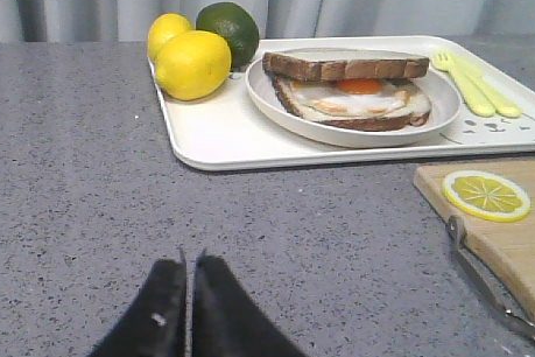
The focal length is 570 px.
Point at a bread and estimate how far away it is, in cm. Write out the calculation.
Pixel: (309, 64)
Endpoints: (262, 64), (428, 64)
Size in the image = 428 - 262 = 166 px
Physical size ≈ 15.3 cm
Distance = focal length · physical size / size in the image = 570 · 15.3 / 166 = 52.5 cm
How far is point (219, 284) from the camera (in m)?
0.104
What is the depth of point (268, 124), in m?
0.531
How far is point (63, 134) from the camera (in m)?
0.503
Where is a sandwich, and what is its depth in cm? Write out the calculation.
Pixel: (351, 89)
Endpoints: (274, 90), (421, 90)
Size in the image = 421 - 274 = 147 px
Physical size ≈ 14.0 cm
Distance = focal length · physical size / size in the image = 570 · 14.0 / 147 = 54.3 cm
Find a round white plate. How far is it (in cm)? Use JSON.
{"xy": [444, 97], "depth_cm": 55.0}
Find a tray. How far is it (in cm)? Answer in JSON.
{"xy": [218, 132], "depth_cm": 51.5}
